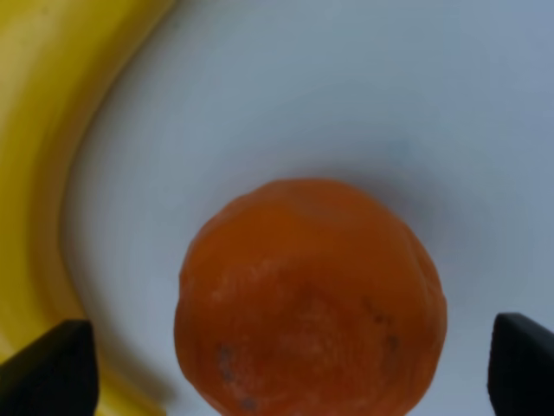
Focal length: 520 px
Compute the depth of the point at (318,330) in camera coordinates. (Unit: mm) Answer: 123 mm
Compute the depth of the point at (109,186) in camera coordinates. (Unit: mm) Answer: 170 mm
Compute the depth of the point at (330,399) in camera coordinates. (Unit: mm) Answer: 125 mm
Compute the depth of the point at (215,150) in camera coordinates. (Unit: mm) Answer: 170 mm
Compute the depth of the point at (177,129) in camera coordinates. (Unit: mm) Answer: 168 mm
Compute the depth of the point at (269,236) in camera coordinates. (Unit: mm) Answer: 129 mm
